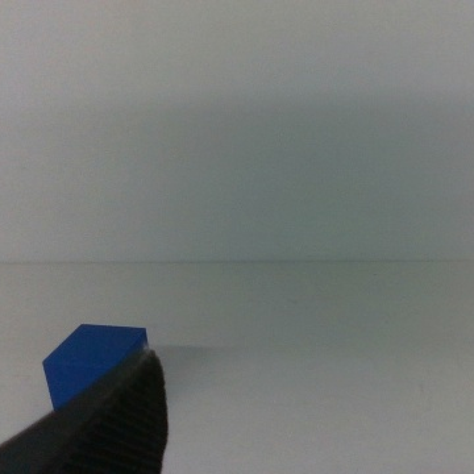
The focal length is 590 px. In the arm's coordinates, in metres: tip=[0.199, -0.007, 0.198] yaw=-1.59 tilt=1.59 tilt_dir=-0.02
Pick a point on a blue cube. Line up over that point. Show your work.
Blue cube: pixel (98, 346)
Spot straight below the gripper: below the picture
Gap right in the picture ≈ -0.161 m
Gap up in the picture ≈ 0.259 m
Picture right, in the arm's axes = (cos(yaw), sin(yaw)) = (cos(-1.59), sin(-1.59)) = (-0.019, -1.000)
Picture up, in the arm's axes = (-sin(yaw), cos(yaw)) = (1.000, -0.019)
Move = gap right * picture right + gap up * picture up = -0.161 * (-0.019, -1.000) + 0.259 * (1.000, -0.019) = (0.262, 0.156) m
Target = tip + move = (0.199, -0.007) + (0.262, 0.156) = (0.461, 0.149) m
Length of the move = sqrt(0.262^2 + 0.156^2) = 0.305 m
Lined up to begin with (within 0.02 m)? 0.305 >= 0.02, so no
